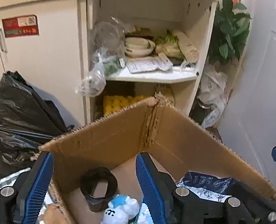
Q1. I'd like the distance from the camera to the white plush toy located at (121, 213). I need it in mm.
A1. about 259 mm

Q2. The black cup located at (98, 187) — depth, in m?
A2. about 0.331 m

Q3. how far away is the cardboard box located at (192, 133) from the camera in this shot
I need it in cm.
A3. about 29.8 cm

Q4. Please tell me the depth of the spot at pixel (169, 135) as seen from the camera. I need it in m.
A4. about 0.343 m

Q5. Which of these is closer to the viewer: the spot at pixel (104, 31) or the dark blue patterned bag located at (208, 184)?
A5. the dark blue patterned bag located at (208, 184)

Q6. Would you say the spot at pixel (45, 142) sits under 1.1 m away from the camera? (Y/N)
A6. Y

